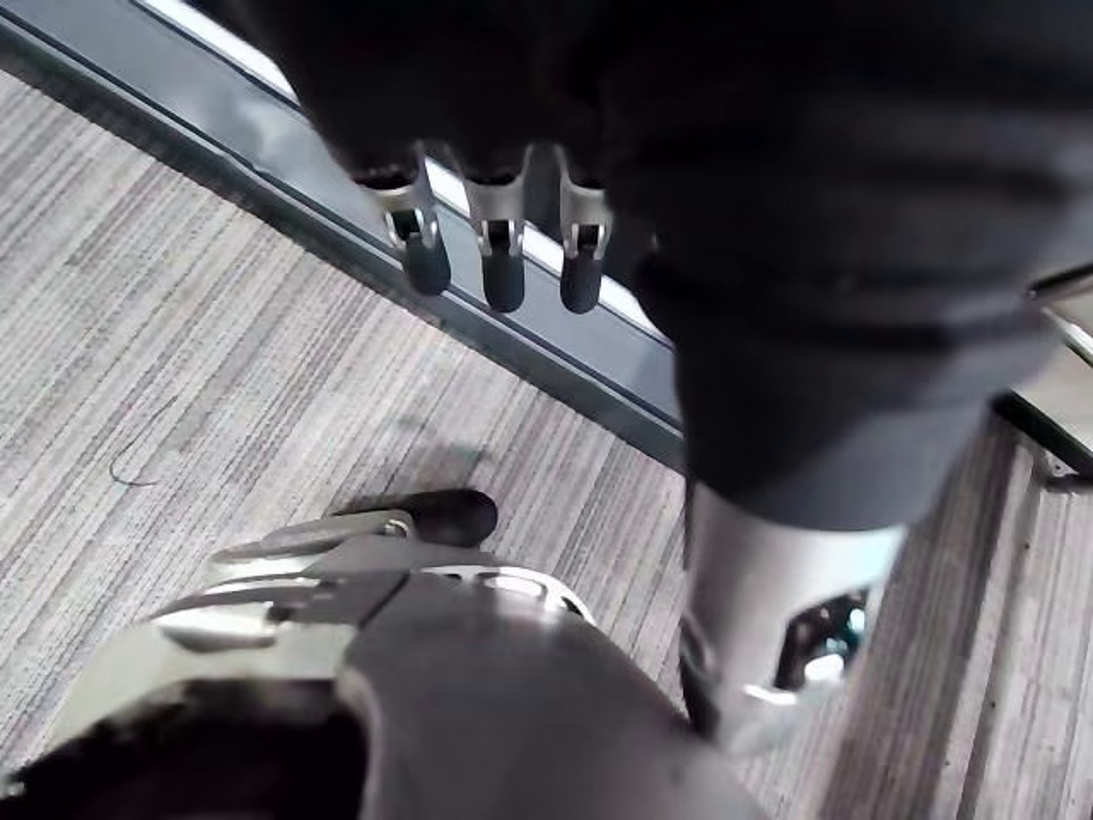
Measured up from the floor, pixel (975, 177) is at 558 millimetres.
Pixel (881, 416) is 542 millimetres above the floor.
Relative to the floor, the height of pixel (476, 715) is 479 millimetres.
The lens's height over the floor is 587 millimetres.
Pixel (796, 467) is 534 millimetres above the floor.
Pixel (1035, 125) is 561 millimetres above the floor.
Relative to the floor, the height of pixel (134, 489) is 0 millimetres.
